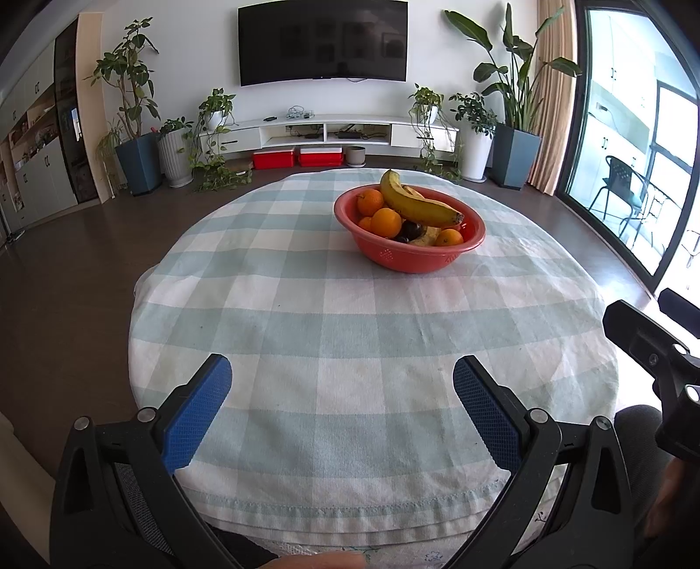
The z-distance from the camera to the checked cloth near 350,333 is 25 cm.
Measured from the camera, the spot at 135,234 is 140 cm away.
Of the spot at 502,279 and the spot at 179,340, the more distant from the viewpoint is the spot at 502,279.
For the spot at 499,269 versus the spot at 532,91, closer to the camera is the spot at 499,269.
The photo places the red bowl near 407,256 at a depth of 28 cm.
From the lens, the spot at 559,238 is about 137 cm away.
Straight-line distance, the checked cloth near 350,333 to the spot at 502,279: 22 cm.
A string stretched from the red bowl near 407,256 to the banana near 416,206 would measure 7 cm.
